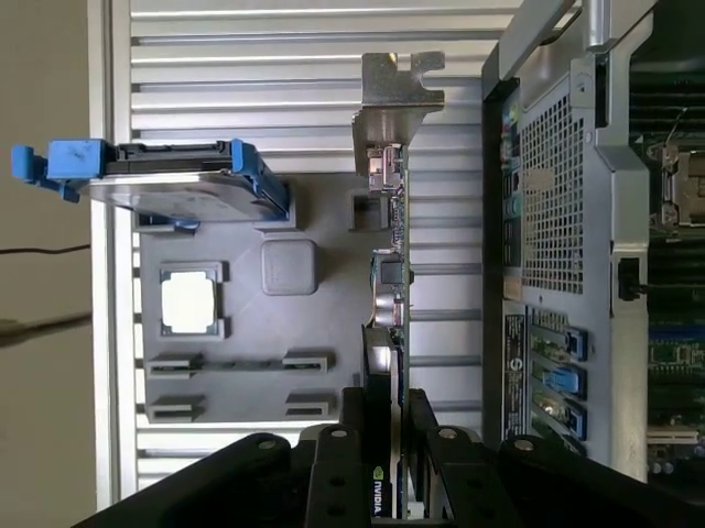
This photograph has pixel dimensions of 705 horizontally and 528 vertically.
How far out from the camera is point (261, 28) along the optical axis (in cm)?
36.7

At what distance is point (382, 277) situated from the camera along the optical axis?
16.4 cm

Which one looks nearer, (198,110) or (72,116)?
(198,110)

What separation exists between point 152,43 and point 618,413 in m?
0.429

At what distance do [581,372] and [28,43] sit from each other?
5.141ft

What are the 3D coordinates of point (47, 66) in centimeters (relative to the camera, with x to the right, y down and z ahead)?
(-84.9, -56.3, 119.8)

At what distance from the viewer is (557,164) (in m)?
0.251

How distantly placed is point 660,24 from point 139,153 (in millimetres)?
328

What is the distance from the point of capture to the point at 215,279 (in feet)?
1.153

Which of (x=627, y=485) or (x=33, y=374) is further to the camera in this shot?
(x=33, y=374)

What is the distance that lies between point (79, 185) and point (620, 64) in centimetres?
27.8

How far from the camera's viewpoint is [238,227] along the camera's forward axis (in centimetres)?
36.1

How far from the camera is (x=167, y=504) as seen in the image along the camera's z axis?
8.3 centimetres

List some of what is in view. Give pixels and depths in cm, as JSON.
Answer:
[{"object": "silver end bracket", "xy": [398, 94], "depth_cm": 14.1}]

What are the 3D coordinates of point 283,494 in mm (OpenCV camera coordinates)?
(-17, 54, 103)

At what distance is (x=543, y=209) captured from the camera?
0.271 metres

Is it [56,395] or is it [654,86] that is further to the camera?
[56,395]

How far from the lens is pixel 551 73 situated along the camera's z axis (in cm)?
27.4
